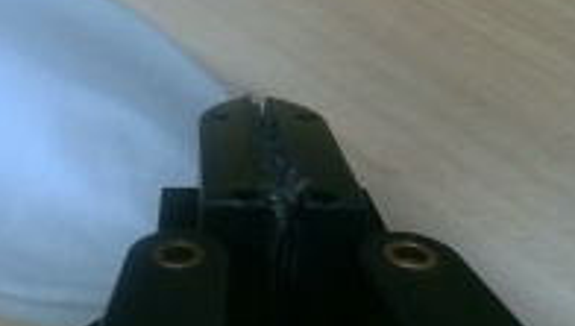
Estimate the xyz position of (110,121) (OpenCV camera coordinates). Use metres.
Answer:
(-0.045, -0.010, 0.159)

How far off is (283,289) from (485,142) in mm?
103

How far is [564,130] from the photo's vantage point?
17.3 centimetres

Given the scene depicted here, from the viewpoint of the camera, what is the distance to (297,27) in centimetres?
17.4

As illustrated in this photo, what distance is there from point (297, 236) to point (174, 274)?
0.017m

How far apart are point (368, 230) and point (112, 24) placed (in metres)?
0.114

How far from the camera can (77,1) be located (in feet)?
0.554

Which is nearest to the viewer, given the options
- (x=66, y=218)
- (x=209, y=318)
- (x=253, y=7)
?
(x=209, y=318)

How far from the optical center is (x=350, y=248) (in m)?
0.080

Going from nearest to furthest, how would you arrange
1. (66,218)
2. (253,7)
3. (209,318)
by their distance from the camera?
(209,318) → (66,218) → (253,7)

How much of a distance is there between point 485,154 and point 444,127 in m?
0.012

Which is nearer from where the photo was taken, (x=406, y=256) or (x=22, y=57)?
(x=406, y=256)

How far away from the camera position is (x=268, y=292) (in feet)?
0.271

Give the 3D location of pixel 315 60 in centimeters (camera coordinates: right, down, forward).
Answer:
(0.7, -2.8, 17.2)

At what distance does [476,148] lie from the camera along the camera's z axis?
0.169 m

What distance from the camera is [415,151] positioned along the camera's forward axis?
0.167 meters

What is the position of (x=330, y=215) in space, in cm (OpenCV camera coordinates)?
(0.5, 0.6, 7.8)

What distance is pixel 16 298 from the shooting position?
0.144 metres

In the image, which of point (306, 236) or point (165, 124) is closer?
point (306, 236)

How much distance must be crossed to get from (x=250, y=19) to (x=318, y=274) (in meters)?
0.108

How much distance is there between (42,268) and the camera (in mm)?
145

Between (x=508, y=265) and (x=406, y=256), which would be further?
(x=508, y=265)
